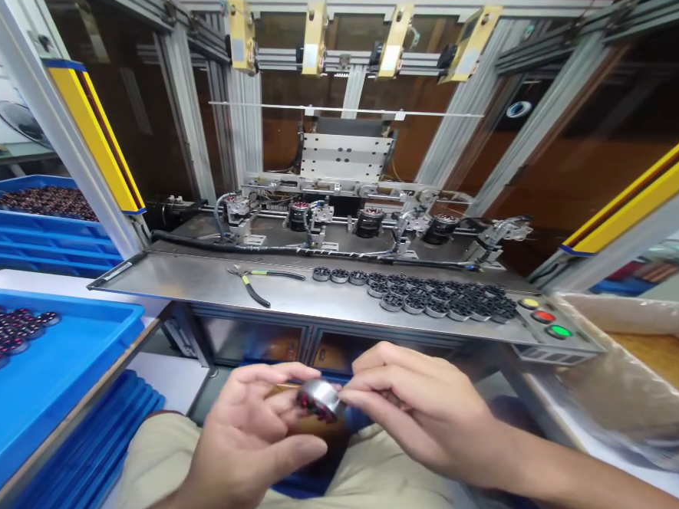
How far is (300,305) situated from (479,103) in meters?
1.199

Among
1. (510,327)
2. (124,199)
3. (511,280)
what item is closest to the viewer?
(124,199)

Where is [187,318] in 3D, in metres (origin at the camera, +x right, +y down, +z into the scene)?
(-0.438, 0.245, 0.611)

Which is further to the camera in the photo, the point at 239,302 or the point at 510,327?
the point at 510,327

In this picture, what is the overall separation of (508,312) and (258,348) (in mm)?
984

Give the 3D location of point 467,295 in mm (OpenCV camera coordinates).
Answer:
(229, 102, 496)

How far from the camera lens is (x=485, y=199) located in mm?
901

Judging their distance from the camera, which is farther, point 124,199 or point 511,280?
point 511,280

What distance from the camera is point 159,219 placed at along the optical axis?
0.606 m

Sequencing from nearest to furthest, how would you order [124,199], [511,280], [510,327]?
[124,199] → [510,327] → [511,280]

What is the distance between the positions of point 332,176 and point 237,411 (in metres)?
0.765

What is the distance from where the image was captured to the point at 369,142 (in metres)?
0.711

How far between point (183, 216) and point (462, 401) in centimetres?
75.1

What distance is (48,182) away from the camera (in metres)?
0.698

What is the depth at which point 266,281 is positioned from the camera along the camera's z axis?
45.4 cm

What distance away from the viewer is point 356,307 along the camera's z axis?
1.393 ft

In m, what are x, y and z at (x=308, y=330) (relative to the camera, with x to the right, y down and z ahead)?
(-0.096, 0.296, 0.693)

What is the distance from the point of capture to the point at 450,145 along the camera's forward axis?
3.808 ft

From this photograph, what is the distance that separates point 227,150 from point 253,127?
18.1 centimetres

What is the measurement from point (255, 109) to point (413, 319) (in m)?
1.239

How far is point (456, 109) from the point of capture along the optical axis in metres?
1.064

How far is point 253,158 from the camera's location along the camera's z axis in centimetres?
114.4

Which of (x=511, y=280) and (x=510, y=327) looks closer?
(x=510, y=327)
